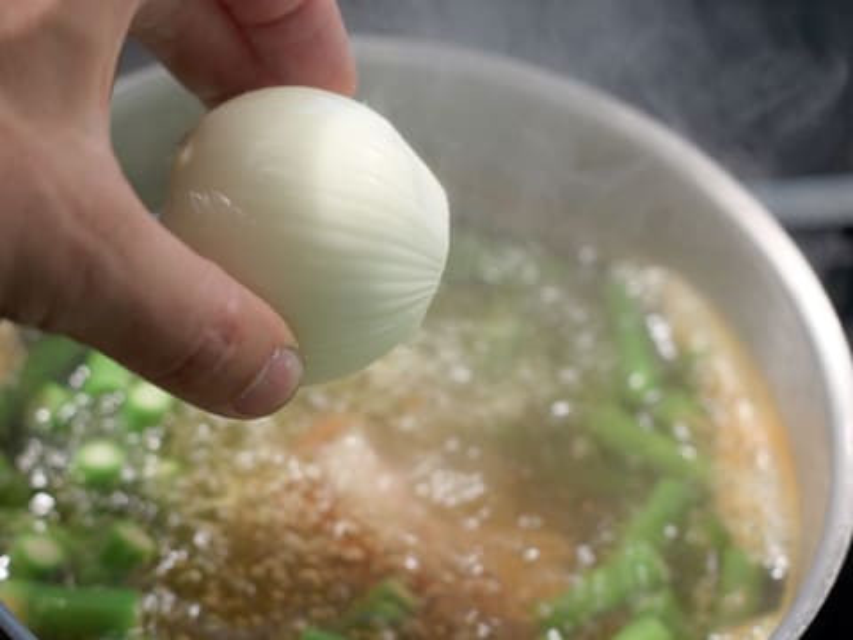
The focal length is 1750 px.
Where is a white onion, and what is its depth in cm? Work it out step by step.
Position in the image: (317, 219)
Endpoints: (210, 112), (416, 326)
Span in pixels = √((416 − 210)² + (326 − 112)²) = 297 px
Real span ≈ 6.2 cm
Depth = focal length × real span / span in pixels = 1750 × 6.2 / 297 = 36.5 cm
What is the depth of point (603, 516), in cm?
48.7
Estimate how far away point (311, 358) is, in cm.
37.6
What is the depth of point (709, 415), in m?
0.524
